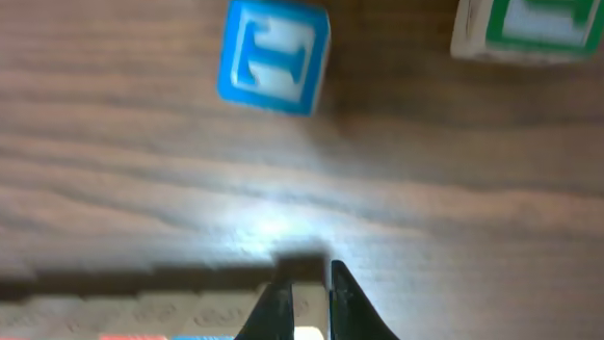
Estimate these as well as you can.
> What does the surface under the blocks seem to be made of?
It seems to be made of wood, with a visible grain.
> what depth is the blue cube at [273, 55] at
100 millimetres
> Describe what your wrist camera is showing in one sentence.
A blue-faced block and a partly visible green-faced block sit on a brown wood-grain surface, with a row of pale blocks or a box edge at the lower left and dark gripper tips at the bottom.
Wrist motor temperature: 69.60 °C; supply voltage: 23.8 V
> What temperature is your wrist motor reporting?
69.60 °C
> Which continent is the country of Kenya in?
Kenya is in Africa.
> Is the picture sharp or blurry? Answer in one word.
Blurry
